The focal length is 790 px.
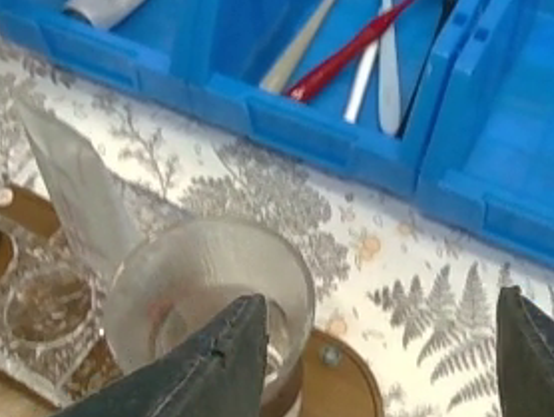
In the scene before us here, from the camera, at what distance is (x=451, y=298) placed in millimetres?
459

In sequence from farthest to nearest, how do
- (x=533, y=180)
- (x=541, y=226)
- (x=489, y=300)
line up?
(x=533, y=180) > (x=489, y=300) > (x=541, y=226)

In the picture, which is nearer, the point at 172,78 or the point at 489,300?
the point at 489,300

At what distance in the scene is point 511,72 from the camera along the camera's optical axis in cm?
55.0

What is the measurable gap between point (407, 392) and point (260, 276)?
131 mm

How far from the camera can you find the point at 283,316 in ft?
1.15

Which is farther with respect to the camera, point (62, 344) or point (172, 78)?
point (172, 78)

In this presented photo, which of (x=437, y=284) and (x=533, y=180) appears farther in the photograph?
(x=533, y=180)

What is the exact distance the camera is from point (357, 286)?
1.537ft

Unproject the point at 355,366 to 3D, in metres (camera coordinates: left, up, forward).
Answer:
(-0.042, -0.083, 0.412)

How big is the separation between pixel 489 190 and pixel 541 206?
30 mm

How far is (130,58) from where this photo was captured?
506 millimetres

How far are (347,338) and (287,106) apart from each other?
0.466ft

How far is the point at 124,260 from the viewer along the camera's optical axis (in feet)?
1.18

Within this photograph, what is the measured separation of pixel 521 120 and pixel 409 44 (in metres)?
0.10

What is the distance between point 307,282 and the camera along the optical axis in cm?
31.7

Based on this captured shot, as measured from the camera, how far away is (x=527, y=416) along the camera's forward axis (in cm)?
11.3

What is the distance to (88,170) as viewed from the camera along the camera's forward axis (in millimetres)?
308

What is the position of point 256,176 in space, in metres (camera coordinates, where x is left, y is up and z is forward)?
(0.012, 0.021, 0.517)

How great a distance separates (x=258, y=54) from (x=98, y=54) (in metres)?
0.10

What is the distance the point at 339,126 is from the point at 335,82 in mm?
94

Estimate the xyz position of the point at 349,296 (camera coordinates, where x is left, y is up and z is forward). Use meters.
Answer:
(-0.044, -0.052, 0.464)

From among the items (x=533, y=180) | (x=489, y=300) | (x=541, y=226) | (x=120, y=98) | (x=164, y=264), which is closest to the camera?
(x=164, y=264)
